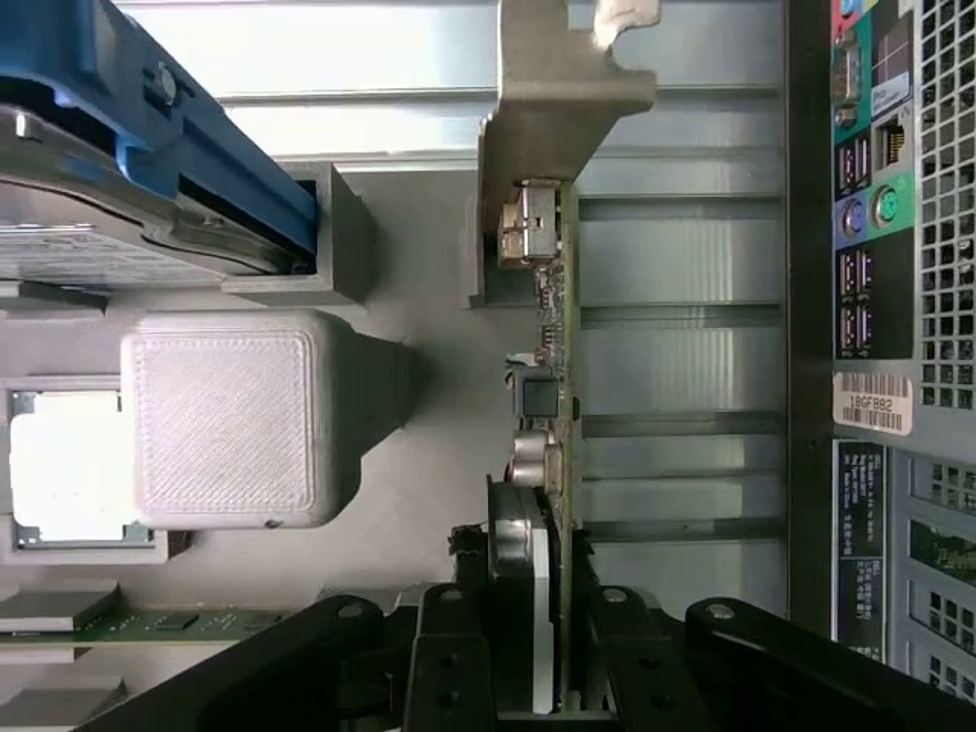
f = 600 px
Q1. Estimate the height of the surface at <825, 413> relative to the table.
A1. Its height is 1.6 cm.

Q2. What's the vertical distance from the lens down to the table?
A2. It's 21.9 cm up.

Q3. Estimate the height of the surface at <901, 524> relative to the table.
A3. It's 2.1 cm up.

